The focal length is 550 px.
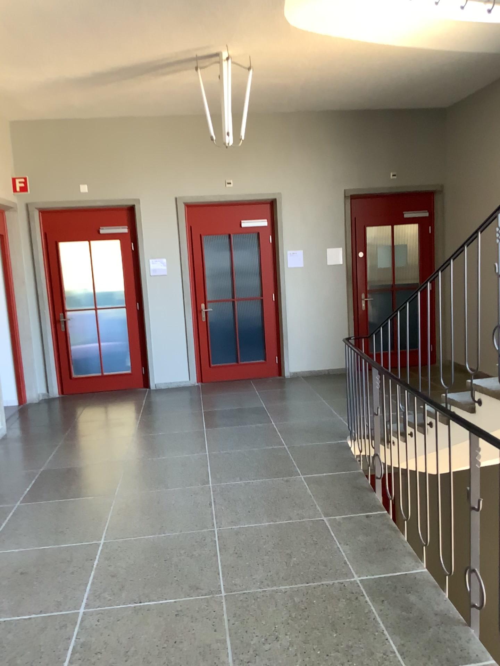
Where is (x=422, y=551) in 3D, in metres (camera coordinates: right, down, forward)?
(0.89, 1.17, 2.86)

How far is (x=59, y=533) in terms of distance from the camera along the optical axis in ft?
11.2

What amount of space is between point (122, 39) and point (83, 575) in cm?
388

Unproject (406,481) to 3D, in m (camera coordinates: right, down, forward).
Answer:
(0.89, 0.88, 3.13)

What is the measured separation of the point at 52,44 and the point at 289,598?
4.32m

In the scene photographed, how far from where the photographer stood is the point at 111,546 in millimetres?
3234

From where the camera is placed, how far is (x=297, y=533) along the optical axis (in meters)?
3.29

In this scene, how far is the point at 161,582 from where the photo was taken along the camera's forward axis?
2.85 meters

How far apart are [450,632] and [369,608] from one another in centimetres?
36

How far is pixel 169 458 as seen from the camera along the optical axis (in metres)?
4.65

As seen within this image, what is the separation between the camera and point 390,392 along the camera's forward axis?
3715 millimetres

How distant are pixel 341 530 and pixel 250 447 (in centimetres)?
163

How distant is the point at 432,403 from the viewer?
3.06m

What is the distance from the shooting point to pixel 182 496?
386 cm

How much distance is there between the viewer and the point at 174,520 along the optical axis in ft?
11.5

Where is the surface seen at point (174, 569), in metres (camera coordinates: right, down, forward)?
(-0.40, 1.31, 2.96)
